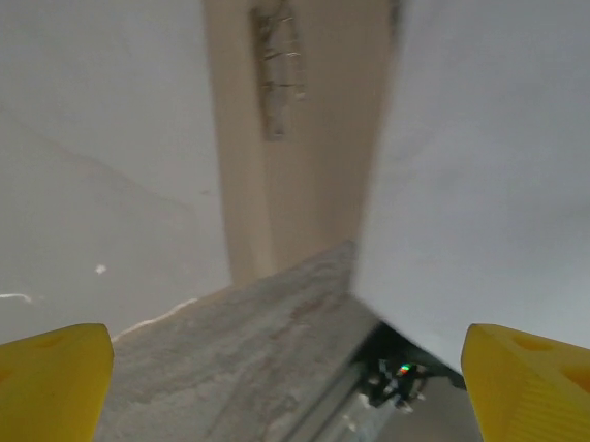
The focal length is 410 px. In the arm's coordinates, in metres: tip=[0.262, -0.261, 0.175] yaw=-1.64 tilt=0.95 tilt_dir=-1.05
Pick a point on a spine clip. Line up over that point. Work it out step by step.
Spine clip: at (277, 60)
Going straight down, the gripper lands at: (41, 271)
Gap right in the picture: about 0.171 m
Gap up in the picture: about 0.149 m
Picture right, in the arm's axes = (cos(yaw), sin(yaw)) = (cos(-1.64), sin(-1.64)) = (-0.069, -0.998)
Picture up, in the arm's axes = (-sin(yaw), cos(yaw)) = (0.998, -0.069)
Move = gap right * picture right + gap up * picture up = 0.171 * (-0.069, -0.998) + 0.149 * (0.998, -0.069) = (0.137, -0.181) m
Target = tip + move = (0.262, -0.261) + (0.137, -0.181) = (0.399, -0.442) m
Distance to move = sqrt(0.137^2 + (-0.181)^2) = 0.227 m
Lined up before moving (within 0.02 m)? 0.227 >= 0.02, so no
